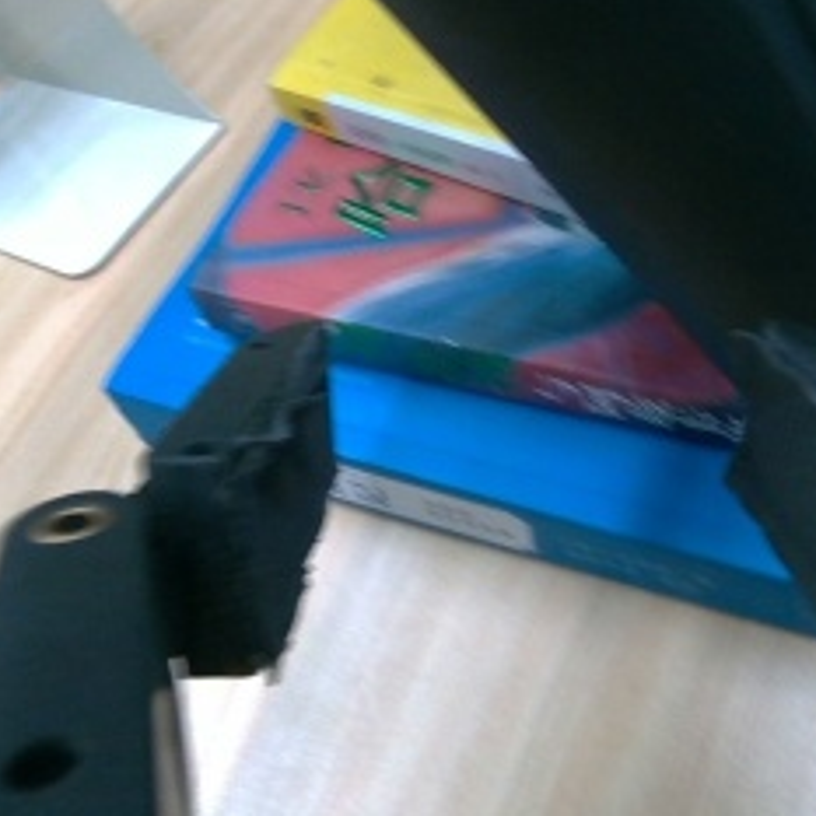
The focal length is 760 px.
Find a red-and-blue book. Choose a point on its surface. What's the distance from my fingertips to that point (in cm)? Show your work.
Where the fingertips would meet: at (558, 409), depth ≈ 11.2 cm
Red-and-blue book: at (478, 299), depth ≈ 16.9 cm
Forward = object depth - fingertip depth = 16.9 - 11.2 = 5.7 cm
Right of the fingertips ≈ -1.3 cm
Down from the fingertips ≈ -2.3 cm
Distance = sqrt(forward^2 + right^2 + down^2) = sqrt(5.7^2 + (-1.3)^2 + (-2.3)^2) = 6.3 cm
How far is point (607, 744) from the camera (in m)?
0.162
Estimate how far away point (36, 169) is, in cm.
30.9
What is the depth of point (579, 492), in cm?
16.1
